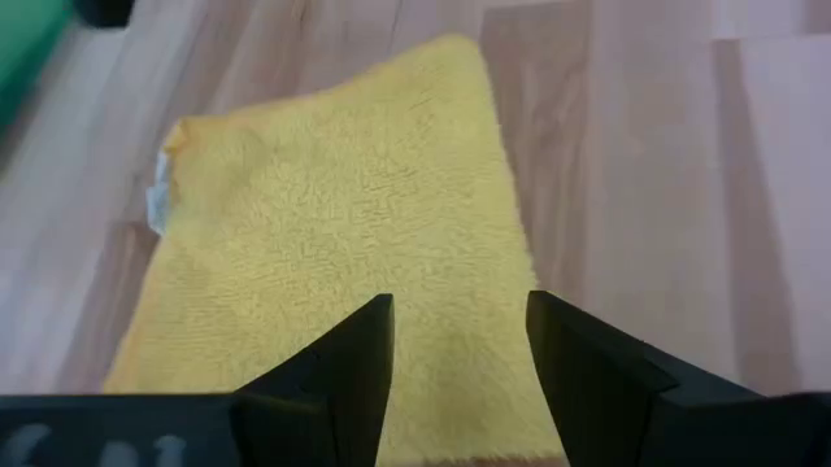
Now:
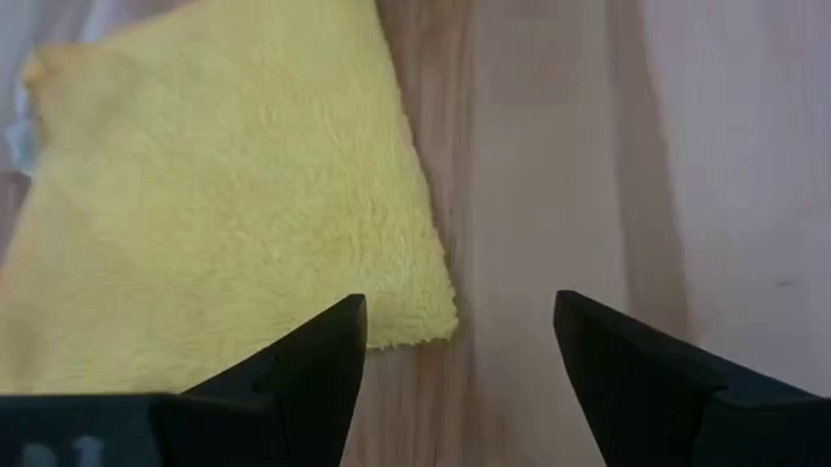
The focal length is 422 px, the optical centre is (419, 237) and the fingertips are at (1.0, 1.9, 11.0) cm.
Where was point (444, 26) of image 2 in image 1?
[560, 135]
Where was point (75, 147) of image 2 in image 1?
[201, 211]
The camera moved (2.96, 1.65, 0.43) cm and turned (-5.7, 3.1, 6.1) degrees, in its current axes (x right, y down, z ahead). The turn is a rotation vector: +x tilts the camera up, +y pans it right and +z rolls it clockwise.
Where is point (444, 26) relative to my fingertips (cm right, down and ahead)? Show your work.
In image 1: (560, 135)
Lens distortion: small
With the camera's turn undone = (560, 135) rotated by (5.7, -3.1, -6.1) degrees = (525, 78)
Shift in x = 525 - 444 = 81 px
Pixels from centre = 525 - 419 = 106 px
Depth = (focal length · move right - pixels from centre · move ahead) / shift = (422 · 2.96 - 106 · 0.43) / 81 = (1249.12 - 45.58) / 81 = 1203.54 / 81 = 14.9 cm
Right of the camera = (x - centre x) · depth / focal length = (444 - 419) · 14.9 / 422 = 0.9 cm
Down from the camera = (y - centre y) · depth / focal length = (26 - 237) · 14.9 / 422 = -7.5 cm
Offset = (right, down, depth) - fingertips = (0.9, -7.5, 14.9) - (1.0, 1.9, 11.0) = (-0.1, -9.4, 3.9) cm
Between the fingers? no
